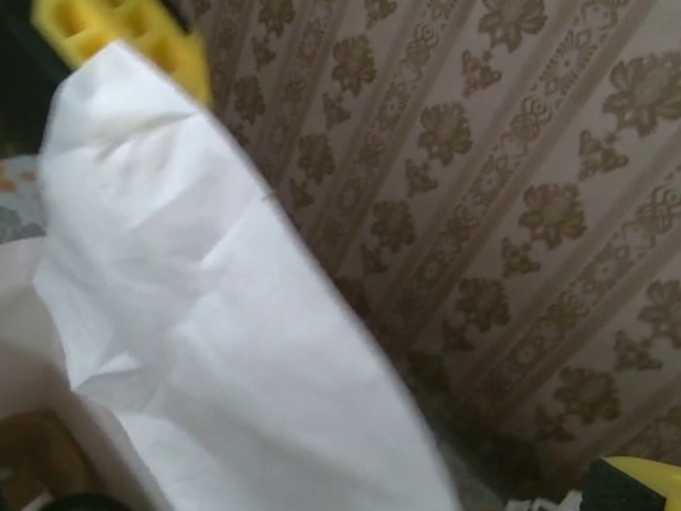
Of the two, the point at (69, 238) and the point at (595, 470), the farther is the point at (69, 238).
Ranking the point at (258, 25) and the point at (243, 364) by depth, the farther comes out as the point at (258, 25).
The distance between the lens and the point at (17, 434) is 50 cm.
